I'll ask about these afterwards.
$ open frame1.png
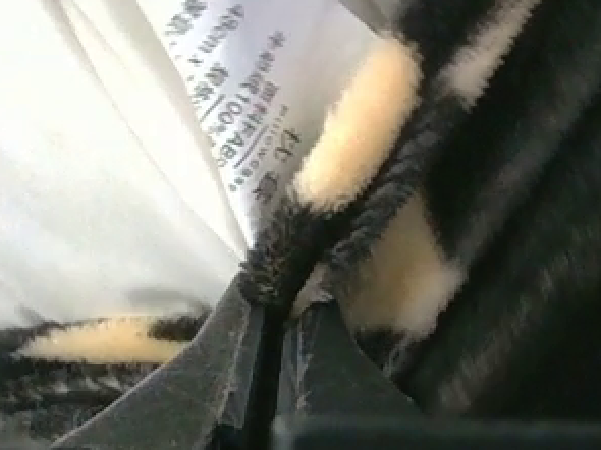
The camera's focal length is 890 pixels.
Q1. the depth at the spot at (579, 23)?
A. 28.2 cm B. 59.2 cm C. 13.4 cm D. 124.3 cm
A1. C. 13.4 cm

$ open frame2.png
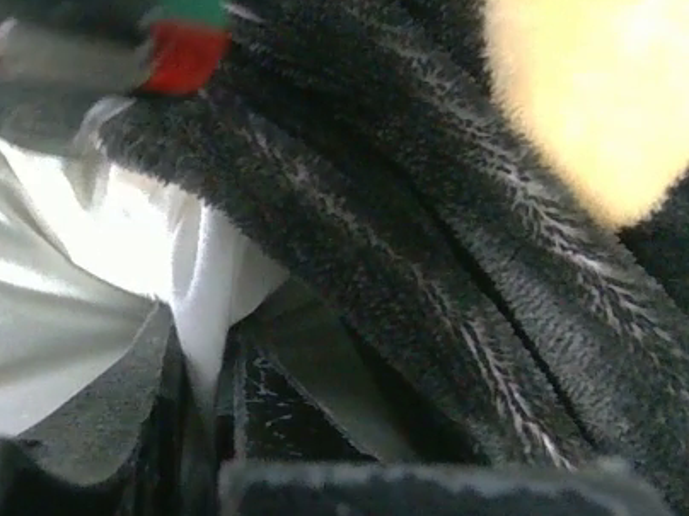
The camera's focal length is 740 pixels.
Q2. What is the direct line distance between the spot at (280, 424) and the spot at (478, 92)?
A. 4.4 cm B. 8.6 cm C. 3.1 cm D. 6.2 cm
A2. D. 6.2 cm

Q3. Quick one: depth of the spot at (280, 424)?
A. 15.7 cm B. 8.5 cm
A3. B. 8.5 cm

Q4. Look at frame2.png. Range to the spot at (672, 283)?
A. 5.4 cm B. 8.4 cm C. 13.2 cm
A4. C. 13.2 cm

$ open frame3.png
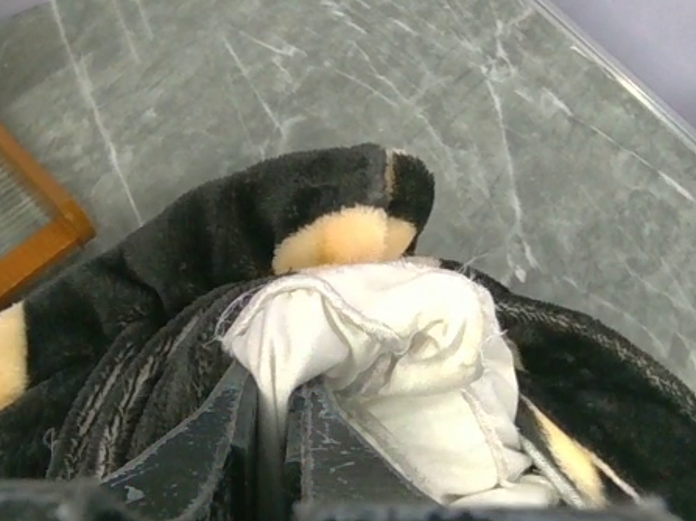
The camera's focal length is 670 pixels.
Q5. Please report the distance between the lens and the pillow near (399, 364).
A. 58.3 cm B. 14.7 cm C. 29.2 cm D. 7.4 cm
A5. B. 14.7 cm

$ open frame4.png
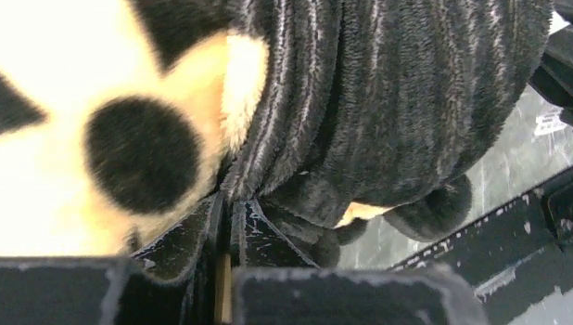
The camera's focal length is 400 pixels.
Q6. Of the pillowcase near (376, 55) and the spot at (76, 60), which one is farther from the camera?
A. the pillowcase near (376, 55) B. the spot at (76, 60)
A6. A. the pillowcase near (376, 55)

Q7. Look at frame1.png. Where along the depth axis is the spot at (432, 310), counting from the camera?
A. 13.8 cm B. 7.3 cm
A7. A. 13.8 cm

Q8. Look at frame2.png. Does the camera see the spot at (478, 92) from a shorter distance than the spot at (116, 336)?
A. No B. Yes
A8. B. Yes

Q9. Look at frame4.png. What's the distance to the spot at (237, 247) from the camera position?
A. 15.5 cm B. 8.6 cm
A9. B. 8.6 cm

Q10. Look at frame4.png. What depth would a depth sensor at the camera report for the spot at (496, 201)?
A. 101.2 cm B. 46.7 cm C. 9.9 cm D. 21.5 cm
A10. B. 46.7 cm

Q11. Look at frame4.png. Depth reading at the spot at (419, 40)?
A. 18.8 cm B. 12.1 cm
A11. B. 12.1 cm

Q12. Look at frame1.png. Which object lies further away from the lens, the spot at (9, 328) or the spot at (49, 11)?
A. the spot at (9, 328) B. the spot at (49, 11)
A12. A. the spot at (9, 328)

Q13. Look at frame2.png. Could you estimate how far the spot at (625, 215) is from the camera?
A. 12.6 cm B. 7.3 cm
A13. A. 12.6 cm

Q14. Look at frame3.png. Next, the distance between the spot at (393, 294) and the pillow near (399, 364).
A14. 1.7 cm

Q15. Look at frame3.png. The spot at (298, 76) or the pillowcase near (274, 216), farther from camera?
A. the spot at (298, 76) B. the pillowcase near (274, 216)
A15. A. the spot at (298, 76)

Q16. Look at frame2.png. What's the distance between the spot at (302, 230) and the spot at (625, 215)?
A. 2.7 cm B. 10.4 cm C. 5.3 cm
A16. C. 5.3 cm

